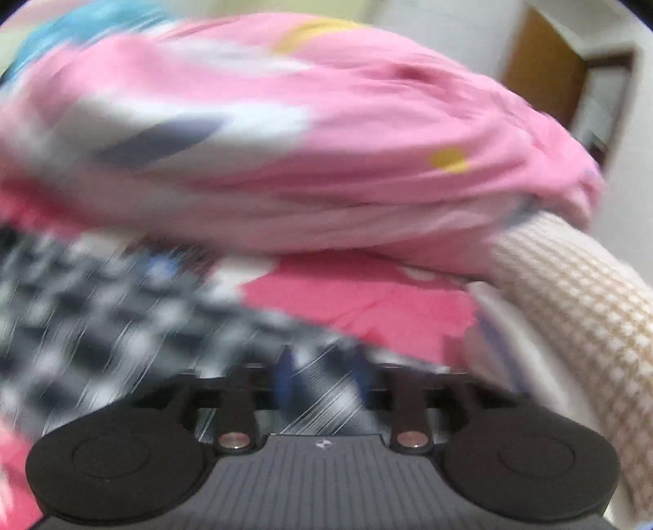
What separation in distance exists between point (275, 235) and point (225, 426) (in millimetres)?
297

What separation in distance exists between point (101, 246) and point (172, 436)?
0.314 meters

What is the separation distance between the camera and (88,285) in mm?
221

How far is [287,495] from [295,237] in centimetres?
31.8

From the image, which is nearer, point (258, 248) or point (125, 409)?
point (125, 409)

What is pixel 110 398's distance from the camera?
0.500ft

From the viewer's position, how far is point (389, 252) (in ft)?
1.347

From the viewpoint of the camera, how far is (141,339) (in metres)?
0.203

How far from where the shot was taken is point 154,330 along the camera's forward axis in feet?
0.704

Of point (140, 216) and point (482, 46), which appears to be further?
point (482, 46)

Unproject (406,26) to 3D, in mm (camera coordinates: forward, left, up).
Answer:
(1598, -599, 1887)

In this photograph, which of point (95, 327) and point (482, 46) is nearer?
point (95, 327)

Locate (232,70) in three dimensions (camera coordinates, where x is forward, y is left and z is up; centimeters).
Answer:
(32.0, 12.3, 28.1)

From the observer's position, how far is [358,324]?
0.302 meters

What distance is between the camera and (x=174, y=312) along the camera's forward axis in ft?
0.781

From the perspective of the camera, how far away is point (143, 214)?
334 millimetres

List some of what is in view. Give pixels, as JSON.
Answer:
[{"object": "waffle-knit cloth", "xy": [571, 293]}]

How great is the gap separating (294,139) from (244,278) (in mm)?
149
